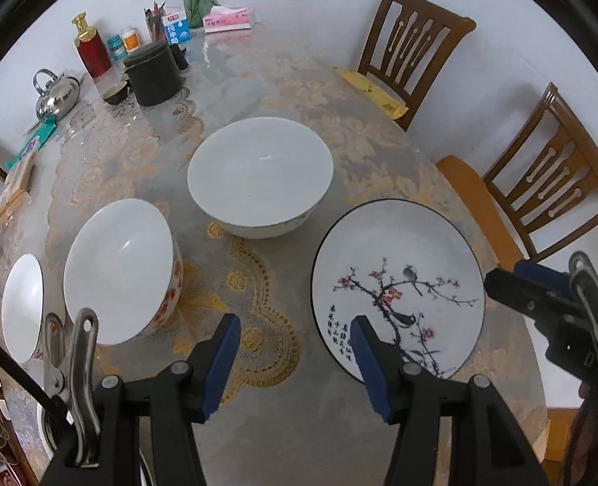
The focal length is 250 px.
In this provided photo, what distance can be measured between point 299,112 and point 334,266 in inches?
9.40

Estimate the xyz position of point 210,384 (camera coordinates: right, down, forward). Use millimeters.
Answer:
(-30, 48, 70)

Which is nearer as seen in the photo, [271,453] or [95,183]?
[271,453]

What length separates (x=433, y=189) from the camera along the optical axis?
280 mm

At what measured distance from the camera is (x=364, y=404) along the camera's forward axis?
0.596 ft

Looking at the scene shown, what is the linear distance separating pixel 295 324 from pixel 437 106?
981mm

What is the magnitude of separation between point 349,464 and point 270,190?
27.5 cm

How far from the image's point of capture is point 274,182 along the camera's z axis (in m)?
0.236

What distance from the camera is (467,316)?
0.197 metres

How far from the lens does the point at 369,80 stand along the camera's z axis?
88.9cm

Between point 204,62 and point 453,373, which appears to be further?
point 204,62

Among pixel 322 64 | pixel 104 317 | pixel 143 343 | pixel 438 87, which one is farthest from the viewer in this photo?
pixel 438 87

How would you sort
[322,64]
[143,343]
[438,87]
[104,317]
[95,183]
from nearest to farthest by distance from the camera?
1. [104,317]
2. [143,343]
3. [95,183]
4. [322,64]
5. [438,87]

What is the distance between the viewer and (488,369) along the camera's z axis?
191mm

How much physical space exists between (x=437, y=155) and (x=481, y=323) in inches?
40.57

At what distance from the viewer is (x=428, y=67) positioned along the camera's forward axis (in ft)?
1.985

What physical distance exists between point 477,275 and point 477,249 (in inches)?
2.66

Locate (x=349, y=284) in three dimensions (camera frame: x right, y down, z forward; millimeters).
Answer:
(46, 37, 217)

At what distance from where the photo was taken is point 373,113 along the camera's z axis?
1.091ft

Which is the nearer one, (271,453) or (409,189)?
(271,453)

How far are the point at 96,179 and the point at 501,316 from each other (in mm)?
583

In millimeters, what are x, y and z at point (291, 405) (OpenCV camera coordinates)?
(-6, 140, 180)

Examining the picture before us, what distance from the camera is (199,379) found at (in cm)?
6.9
